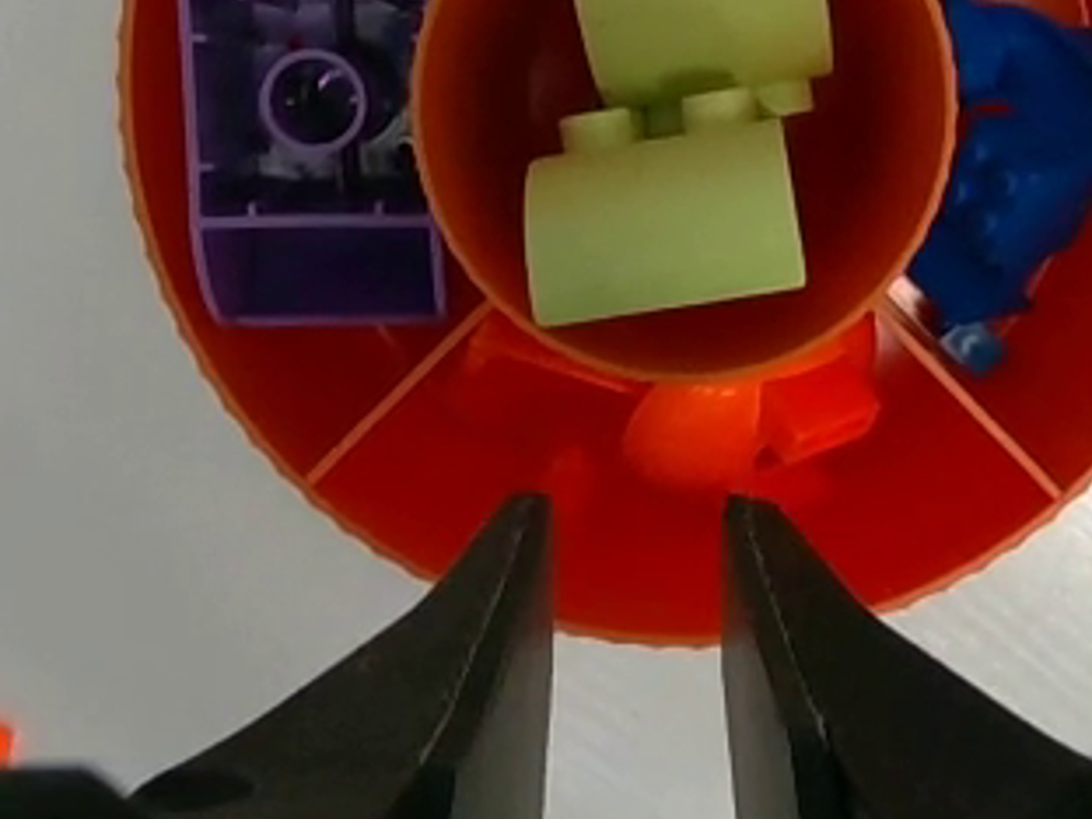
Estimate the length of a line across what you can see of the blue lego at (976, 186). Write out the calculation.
Actual size ≈ 4.7 cm
Endpoints: (921, 288), (1063, 27)
Size in the image = √((1063 − 921)² + (288 − 27)²) = 297 px
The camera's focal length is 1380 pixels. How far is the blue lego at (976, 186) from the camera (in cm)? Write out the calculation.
Depth = focal length × actual size ÷ size in the image = 1380 × 4.7 ÷ 297 = 21.8 cm
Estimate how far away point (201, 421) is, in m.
0.284
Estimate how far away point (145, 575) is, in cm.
29.0
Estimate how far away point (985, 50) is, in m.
0.221
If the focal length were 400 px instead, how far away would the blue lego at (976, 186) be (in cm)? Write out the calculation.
Depth = focal length × actual size ÷ size in the image = 400 × 4.7 ÷ 297 = 6.3 cm
